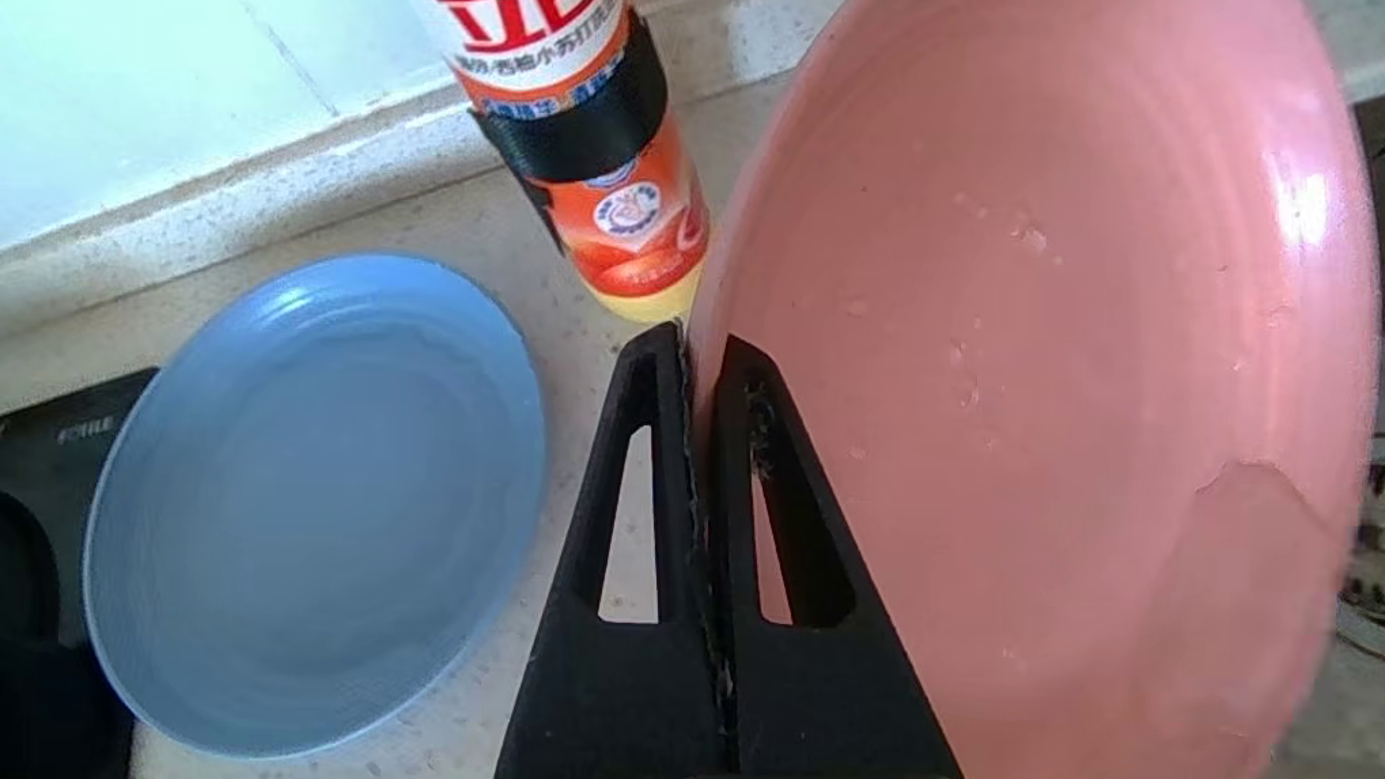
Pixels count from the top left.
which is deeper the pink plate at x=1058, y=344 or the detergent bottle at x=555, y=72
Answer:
The detergent bottle sits farther back.
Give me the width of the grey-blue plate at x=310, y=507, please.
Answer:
About 20.6 cm across.
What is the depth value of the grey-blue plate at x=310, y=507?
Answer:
Somewhere near 37.5 cm.
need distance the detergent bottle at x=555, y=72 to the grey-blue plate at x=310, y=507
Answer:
I get 21.8 cm.
